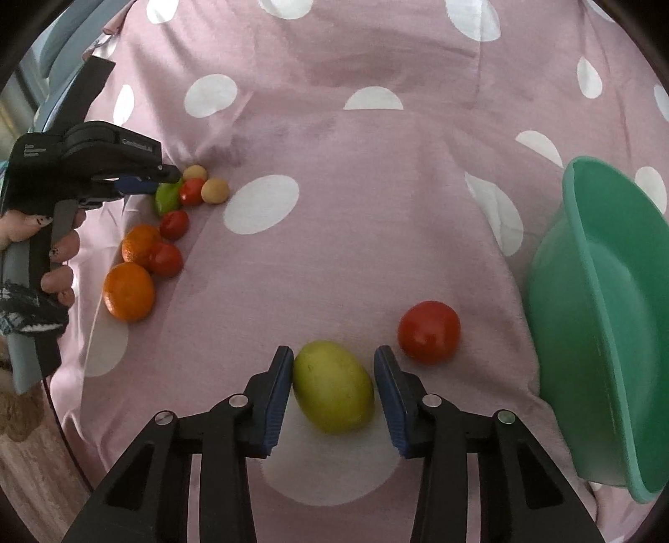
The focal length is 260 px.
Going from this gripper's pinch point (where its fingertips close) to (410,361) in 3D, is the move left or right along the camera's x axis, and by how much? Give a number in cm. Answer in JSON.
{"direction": "right", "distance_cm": 3.8}

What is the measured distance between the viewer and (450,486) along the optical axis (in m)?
0.043

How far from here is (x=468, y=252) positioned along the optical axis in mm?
125

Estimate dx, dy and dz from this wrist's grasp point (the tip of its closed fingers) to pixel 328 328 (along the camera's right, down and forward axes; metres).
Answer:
(-0.004, -0.012, 0.017)

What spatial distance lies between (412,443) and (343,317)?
9.1 centimetres

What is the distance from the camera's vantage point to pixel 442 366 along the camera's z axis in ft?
0.387

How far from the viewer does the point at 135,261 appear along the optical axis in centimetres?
16.4

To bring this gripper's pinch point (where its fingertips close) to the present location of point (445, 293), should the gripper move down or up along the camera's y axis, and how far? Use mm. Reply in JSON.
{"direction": "up", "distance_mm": 32}

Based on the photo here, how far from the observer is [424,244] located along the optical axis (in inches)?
6.14

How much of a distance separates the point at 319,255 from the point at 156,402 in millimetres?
155

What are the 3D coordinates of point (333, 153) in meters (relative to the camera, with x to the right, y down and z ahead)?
(0.000, -0.120, 0.212)

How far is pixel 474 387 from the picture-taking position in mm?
103

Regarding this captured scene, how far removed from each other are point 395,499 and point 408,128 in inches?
10.13

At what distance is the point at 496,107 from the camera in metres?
0.202

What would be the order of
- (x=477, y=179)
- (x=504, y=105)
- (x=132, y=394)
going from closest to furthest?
(x=132, y=394) → (x=477, y=179) → (x=504, y=105)

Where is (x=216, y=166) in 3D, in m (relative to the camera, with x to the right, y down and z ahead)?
(-0.123, -0.127, 0.232)

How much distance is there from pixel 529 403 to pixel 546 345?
0.086 ft

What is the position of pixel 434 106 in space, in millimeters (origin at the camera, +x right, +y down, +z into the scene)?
(115, -204, 225)

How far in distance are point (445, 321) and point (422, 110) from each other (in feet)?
0.824

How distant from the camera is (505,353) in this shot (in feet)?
0.315

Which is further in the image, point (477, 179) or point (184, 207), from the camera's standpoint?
point (184, 207)

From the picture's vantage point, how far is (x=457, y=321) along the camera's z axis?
0.111 meters

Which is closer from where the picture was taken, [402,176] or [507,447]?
[507,447]

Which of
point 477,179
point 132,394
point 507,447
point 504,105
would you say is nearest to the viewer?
point 507,447

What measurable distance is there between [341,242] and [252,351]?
0.092 metres

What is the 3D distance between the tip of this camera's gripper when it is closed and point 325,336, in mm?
18

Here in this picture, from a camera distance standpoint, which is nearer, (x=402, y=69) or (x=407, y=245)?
(x=407, y=245)
